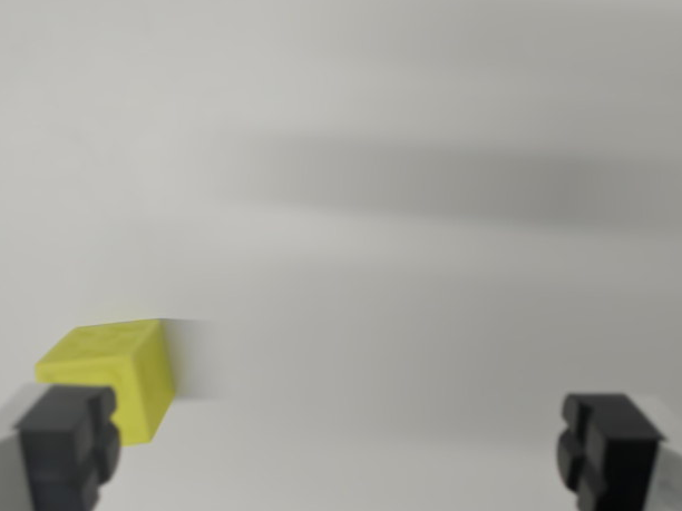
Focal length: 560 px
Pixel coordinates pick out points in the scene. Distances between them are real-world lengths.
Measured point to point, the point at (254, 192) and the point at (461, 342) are 15.5 cm apart.
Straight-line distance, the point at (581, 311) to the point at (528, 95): 13.3 cm.
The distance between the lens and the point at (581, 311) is 34.4 cm.
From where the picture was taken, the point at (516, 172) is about 32.5 cm away.
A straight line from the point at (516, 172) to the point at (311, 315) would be 14.7 cm long.
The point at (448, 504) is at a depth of 37.3 cm.
